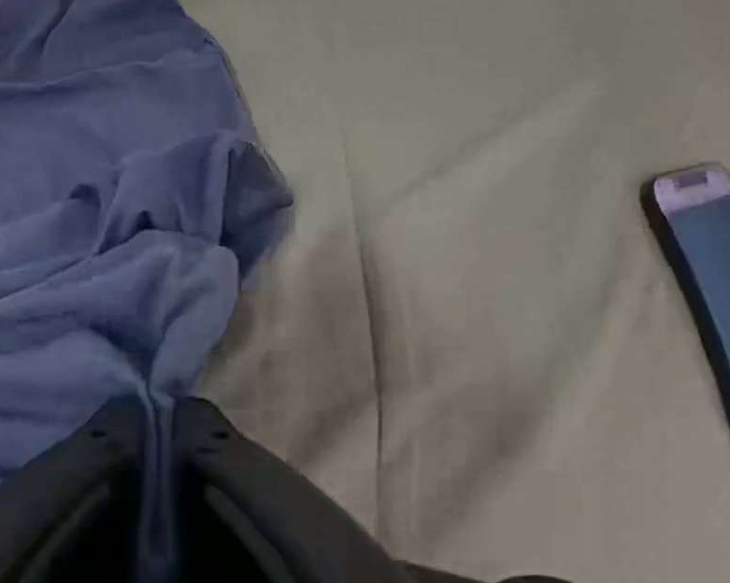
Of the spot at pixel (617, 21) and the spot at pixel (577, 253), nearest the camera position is the spot at pixel (577, 253).
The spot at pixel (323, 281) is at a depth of 247 mm.
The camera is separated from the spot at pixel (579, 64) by 333 mm.
